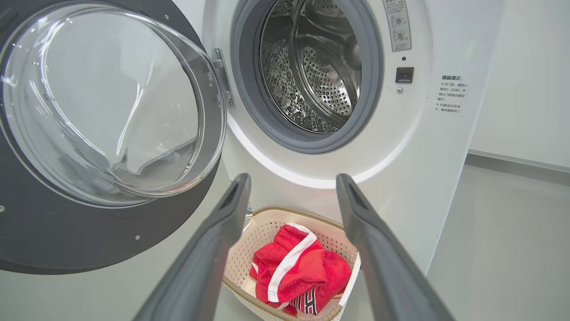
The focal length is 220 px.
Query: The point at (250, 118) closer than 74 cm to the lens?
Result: Yep
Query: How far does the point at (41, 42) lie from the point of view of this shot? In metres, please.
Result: Its depth is about 0.210 m.
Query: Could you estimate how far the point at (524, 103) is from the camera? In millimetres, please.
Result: Close to 609 mm.
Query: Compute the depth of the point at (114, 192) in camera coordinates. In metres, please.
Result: Approximately 0.288 m.
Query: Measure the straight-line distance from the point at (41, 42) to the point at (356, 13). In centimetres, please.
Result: About 35.5 cm apart.
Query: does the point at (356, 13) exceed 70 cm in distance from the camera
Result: Nope
